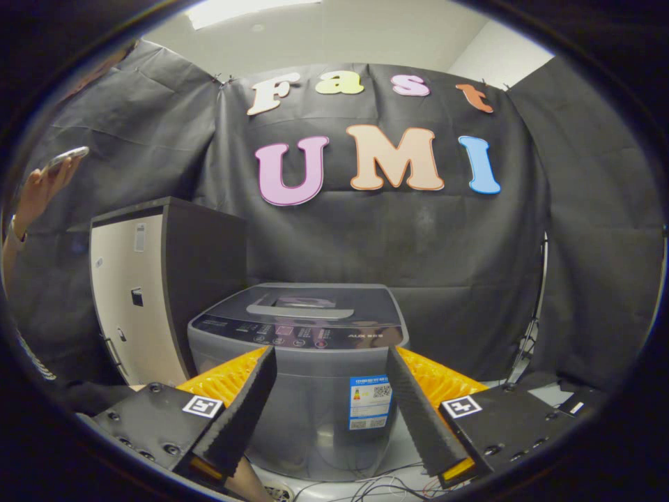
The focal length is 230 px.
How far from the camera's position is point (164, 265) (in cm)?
30.5

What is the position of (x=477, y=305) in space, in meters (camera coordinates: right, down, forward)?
(0.516, 0.219, 0.691)

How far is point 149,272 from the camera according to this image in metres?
0.308

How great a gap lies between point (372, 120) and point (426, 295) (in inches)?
29.80

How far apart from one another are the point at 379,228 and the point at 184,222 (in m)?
0.578

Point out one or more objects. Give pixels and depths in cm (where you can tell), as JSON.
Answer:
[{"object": "dark control panel", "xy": [298, 337], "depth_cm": 31.9}, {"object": "grey top-loading washing machine", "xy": [318, 390], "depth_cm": 27.8}, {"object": "phone", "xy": [58, 160]}]

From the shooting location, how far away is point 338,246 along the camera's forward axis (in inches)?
30.14

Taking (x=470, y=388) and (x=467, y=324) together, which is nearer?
(x=470, y=388)

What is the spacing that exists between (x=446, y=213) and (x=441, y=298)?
0.339 meters

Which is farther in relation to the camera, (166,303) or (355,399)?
(166,303)

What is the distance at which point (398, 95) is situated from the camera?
716 mm

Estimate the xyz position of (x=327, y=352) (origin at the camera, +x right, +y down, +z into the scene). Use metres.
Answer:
(-0.009, 0.157, 0.280)

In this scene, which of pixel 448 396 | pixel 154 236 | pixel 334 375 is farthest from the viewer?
pixel 154 236

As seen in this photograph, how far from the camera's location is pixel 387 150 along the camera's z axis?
0.708m

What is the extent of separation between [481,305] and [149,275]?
96.7 centimetres

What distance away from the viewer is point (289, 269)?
791 mm

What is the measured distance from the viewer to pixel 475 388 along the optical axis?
0.076 m

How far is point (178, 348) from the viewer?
12.25 inches
